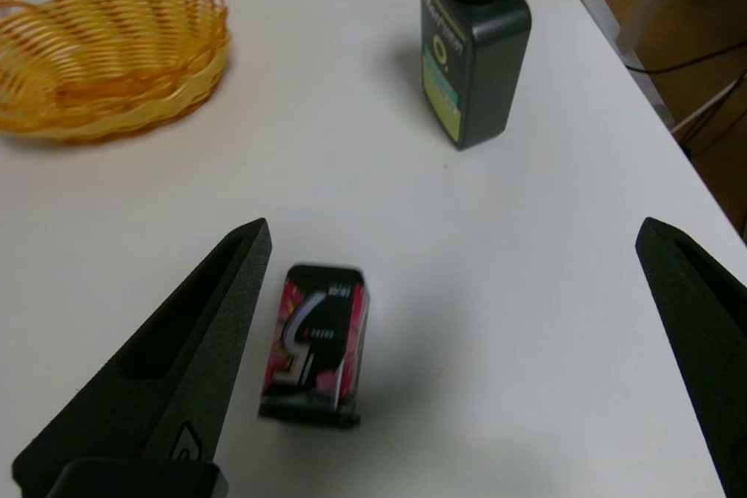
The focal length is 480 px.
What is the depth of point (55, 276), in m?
0.292
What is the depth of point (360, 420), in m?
0.256
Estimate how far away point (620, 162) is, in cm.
31.2
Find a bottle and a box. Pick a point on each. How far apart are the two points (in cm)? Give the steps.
Bottle: at (472, 67), depth ≈ 23.7 cm
Box: at (316, 344), depth ≈ 22.5 cm
Gap across the image ≈ 15.4 cm
Depth gap = 23.7 − 22.5 = 1.2 cm
Straight-line distance = √(gap across the image² + depth gap²) = √(15.4² + 1.2²) = 15.4 cm
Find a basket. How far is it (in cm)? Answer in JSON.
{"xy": [76, 63], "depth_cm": 32.7}
